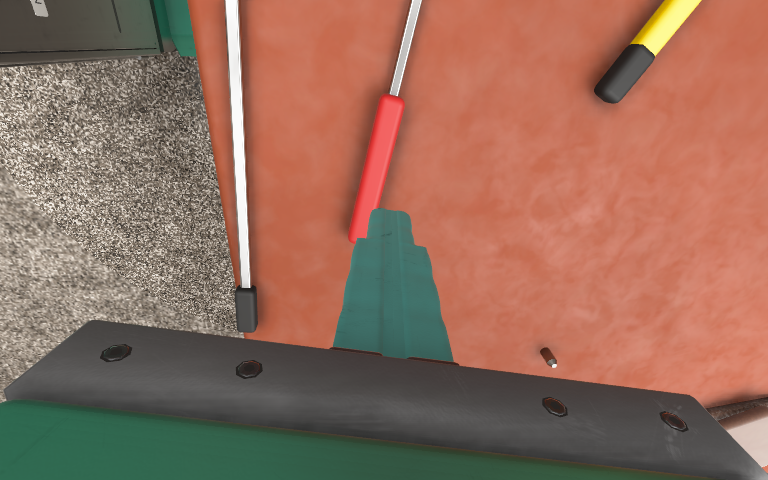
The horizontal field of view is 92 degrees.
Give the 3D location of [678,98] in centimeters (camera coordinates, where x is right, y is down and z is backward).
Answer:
(34.3, -16.5, -43.7)

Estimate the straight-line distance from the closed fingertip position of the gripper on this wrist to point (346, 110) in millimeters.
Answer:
252

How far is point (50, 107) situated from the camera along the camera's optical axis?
1.07 meters

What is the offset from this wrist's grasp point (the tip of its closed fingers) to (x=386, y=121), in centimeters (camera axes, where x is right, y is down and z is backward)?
(0.1, -12.1, -19.2)

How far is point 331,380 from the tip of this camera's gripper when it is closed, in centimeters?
14.2

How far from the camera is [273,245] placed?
1.581ft

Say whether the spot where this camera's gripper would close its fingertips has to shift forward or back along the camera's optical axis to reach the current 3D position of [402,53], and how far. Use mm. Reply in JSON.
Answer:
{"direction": "forward", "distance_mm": 176}

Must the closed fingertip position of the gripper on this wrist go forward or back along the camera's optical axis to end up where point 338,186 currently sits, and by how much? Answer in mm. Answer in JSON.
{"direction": "forward", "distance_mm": 245}

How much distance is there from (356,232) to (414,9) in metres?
0.24

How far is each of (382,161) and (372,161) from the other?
0.01 m

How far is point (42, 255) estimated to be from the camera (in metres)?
1.27

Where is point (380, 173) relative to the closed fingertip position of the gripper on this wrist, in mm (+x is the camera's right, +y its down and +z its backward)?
(-6, -70, -217)

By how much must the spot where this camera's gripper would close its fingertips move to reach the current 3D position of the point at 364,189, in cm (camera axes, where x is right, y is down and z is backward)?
(-2.5, -5.3, -22.5)

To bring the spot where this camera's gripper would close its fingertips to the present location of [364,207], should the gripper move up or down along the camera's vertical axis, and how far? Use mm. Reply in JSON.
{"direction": "up", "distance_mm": 33}

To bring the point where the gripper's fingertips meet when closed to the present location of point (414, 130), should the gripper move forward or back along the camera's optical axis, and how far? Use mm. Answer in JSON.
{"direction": "forward", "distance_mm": 222}

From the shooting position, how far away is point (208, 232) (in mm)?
1280

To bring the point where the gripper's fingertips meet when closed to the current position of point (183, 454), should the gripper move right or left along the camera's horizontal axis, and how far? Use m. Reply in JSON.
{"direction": "left", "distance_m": 0.030}

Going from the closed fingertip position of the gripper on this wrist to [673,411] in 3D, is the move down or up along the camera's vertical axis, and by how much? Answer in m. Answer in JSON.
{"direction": "down", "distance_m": 0.040}

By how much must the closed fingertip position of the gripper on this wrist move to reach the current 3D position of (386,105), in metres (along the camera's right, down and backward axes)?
(0.000, -0.135, -0.184)
